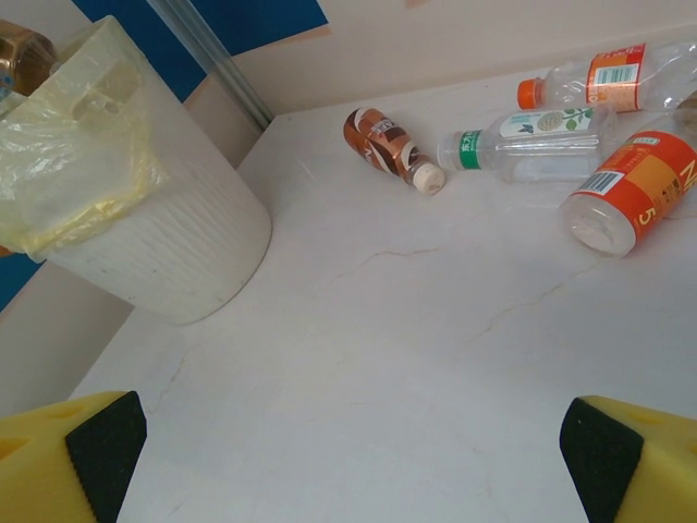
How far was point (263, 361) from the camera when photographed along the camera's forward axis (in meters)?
0.462

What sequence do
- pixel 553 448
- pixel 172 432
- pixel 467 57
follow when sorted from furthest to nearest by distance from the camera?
pixel 467 57
pixel 172 432
pixel 553 448

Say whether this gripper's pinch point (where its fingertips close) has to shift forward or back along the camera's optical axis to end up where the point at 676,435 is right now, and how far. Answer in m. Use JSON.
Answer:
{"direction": "back", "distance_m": 0.021}

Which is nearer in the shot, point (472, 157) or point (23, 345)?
point (472, 157)

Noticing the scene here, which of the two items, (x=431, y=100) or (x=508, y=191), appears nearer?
(x=508, y=191)

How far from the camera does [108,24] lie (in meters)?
0.410

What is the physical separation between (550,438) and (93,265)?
459mm

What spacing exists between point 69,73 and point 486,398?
1.428ft

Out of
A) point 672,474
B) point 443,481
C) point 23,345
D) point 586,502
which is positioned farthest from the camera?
point 23,345

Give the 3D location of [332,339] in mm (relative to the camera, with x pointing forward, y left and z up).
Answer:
(431, 14, -78)

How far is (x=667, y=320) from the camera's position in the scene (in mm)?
290

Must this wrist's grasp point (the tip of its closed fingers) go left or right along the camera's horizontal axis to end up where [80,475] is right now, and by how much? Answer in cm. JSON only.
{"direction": "left", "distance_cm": 4.7}

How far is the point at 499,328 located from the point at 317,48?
0.532 metres

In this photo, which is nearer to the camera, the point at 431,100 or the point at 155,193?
the point at 155,193

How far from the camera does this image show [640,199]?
0.965ft

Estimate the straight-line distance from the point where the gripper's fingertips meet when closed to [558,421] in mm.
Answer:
251

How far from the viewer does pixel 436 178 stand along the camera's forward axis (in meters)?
0.467

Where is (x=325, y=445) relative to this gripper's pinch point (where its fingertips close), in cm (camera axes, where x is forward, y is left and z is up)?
(27.1, 1.9, -12.3)

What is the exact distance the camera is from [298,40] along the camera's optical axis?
0.674 metres

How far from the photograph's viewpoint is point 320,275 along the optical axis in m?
0.498

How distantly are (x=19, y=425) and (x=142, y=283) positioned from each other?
0.454 meters

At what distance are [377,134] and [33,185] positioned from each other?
1.152 feet

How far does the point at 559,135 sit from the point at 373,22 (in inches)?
13.53

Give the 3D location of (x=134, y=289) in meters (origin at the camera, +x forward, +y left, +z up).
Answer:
(0.499, 0.248, -0.033)

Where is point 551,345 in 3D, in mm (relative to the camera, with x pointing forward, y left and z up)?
(319, -154, -63)

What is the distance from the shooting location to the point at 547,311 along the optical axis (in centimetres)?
33.7

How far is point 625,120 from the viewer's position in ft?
1.333
